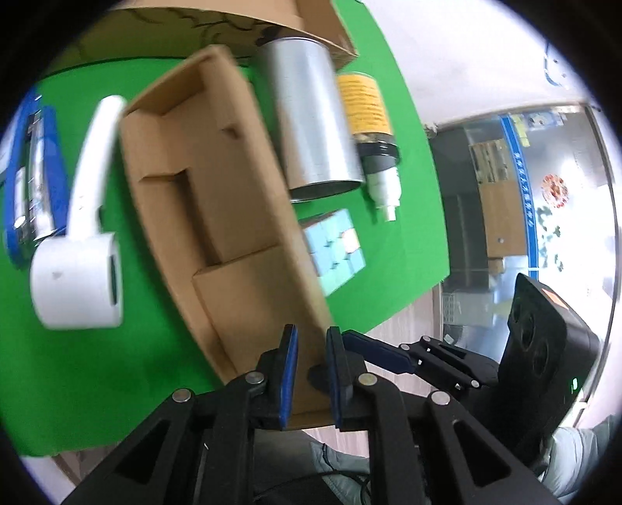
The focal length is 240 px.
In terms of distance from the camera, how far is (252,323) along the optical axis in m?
0.159

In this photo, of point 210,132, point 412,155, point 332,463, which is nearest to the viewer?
point 210,132

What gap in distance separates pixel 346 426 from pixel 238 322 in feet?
0.377

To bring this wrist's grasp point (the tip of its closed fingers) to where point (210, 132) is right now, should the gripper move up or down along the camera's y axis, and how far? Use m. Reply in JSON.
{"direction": "up", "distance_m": 0.130}

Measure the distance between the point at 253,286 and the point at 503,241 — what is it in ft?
8.138

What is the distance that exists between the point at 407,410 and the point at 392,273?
0.315 m

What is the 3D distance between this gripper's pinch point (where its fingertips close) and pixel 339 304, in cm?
16.6

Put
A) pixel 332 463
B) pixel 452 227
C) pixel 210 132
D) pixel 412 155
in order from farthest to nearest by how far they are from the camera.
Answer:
pixel 452 227 > pixel 412 155 > pixel 332 463 > pixel 210 132

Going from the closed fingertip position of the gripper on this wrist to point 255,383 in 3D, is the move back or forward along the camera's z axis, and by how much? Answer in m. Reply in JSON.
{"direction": "back", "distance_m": 0.057}

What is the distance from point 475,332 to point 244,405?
288.1 centimetres

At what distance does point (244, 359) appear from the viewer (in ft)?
0.551

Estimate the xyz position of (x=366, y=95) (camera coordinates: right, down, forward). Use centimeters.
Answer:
(5.8, -18.9, 20.8)

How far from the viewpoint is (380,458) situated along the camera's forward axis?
0.045m

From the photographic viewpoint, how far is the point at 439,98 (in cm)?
139.8

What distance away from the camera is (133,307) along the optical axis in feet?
0.487

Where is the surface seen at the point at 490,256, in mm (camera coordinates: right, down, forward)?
(1759, -108, 1911)

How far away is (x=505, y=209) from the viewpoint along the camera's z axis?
1659 mm

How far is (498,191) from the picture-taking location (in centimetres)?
167.7

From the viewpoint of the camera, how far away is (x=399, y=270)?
37.7 centimetres

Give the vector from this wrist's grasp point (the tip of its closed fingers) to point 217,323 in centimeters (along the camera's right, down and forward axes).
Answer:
(-7.0, 0.6, 3.1)

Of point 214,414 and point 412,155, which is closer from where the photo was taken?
point 214,414

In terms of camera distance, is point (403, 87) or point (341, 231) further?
point (403, 87)

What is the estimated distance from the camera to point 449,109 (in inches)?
62.30

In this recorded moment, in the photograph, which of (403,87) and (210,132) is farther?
(403,87)

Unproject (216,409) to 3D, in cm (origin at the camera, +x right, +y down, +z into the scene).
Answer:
(-3.1, 4.6, 6.3)

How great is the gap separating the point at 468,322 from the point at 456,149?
186.6 cm

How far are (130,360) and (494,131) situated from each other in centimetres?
267.2
